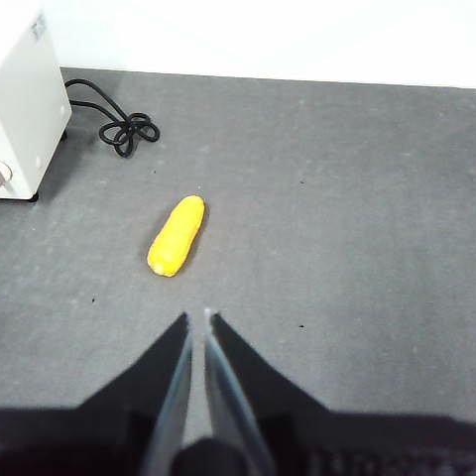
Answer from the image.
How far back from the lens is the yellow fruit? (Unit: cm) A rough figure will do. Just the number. 54
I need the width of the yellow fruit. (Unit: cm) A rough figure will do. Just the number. 4
